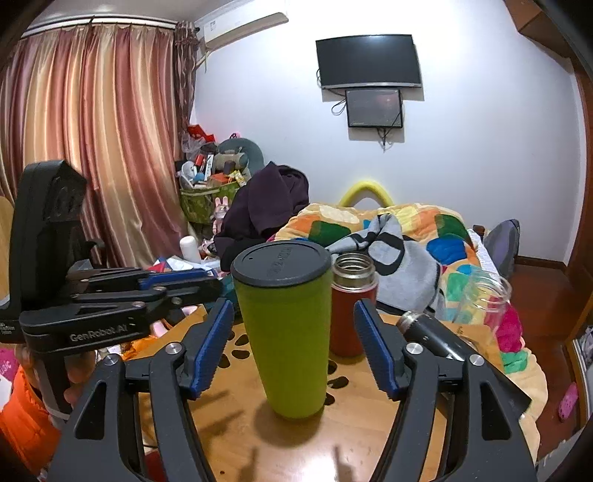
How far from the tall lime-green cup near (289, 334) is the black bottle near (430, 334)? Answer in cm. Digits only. 18.3
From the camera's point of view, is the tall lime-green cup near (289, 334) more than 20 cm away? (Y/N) N.
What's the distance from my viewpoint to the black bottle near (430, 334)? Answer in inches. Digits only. 8.3
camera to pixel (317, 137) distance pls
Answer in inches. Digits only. 65.6
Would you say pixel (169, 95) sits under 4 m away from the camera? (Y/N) Y.
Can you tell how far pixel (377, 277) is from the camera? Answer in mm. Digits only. 246
